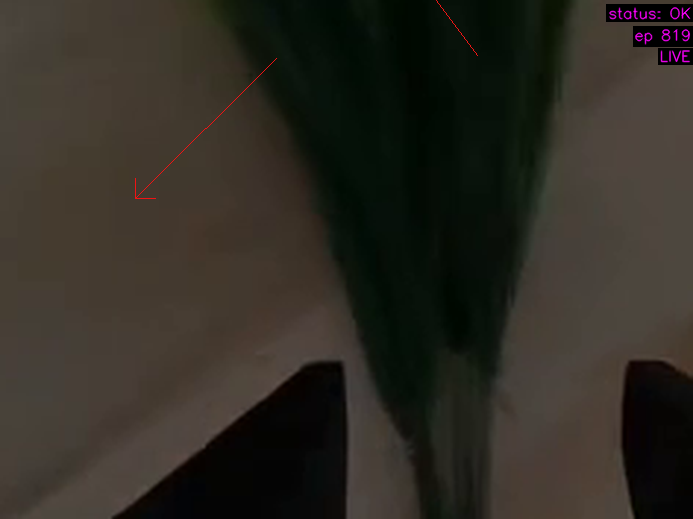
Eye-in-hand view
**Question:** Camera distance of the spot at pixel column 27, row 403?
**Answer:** 15.4 cm

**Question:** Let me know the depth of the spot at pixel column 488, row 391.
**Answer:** 16.9 cm

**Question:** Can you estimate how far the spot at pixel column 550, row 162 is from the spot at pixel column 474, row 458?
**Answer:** 5.5 cm

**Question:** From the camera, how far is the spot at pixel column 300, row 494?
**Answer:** 7.9 cm

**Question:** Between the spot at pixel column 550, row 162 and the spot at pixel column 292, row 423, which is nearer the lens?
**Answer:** the spot at pixel column 292, row 423

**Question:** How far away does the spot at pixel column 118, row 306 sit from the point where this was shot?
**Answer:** 15.3 cm

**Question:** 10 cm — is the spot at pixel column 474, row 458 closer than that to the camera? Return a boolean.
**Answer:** false

